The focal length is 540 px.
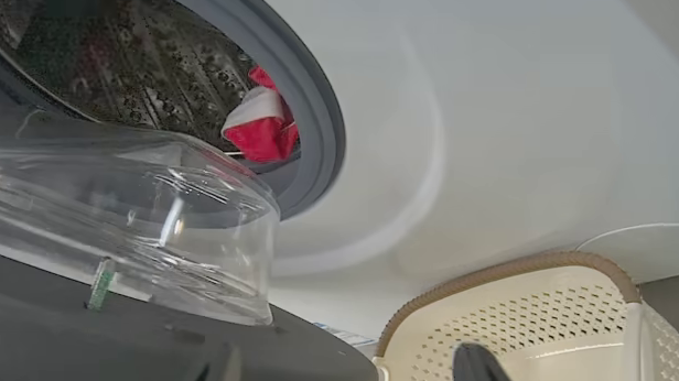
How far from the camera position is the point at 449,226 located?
1.448ft

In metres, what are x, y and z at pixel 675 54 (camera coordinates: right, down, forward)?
(0.158, -0.063, 0.266)

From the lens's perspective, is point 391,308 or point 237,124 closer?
point 237,124

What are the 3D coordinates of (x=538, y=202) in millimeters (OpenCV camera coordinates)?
(141, 10, 389)

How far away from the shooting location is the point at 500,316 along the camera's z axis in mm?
534

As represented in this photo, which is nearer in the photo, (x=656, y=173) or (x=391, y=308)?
(x=656, y=173)

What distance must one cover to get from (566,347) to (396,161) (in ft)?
0.930

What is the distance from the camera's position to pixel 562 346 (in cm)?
53.0

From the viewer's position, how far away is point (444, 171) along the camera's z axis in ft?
1.232

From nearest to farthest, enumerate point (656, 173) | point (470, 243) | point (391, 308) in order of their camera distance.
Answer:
point (656, 173), point (470, 243), point (391, 308)

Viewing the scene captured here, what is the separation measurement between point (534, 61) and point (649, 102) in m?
0.067

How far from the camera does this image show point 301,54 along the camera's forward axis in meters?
0.329

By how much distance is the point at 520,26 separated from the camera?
26.3cm

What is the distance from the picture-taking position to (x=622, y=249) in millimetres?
430

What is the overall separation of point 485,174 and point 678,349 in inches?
7.59

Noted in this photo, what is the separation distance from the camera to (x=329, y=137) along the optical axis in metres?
0.388

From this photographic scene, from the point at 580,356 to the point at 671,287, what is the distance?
10.3cm

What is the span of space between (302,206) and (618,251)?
0.263 metres

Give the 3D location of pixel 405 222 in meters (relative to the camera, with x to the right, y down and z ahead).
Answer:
(0.056, 0.029, 0.458)

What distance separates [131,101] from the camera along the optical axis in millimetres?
598

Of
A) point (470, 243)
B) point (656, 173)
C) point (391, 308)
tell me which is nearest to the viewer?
point (656, 173)

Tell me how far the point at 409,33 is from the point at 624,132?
0.451 ft
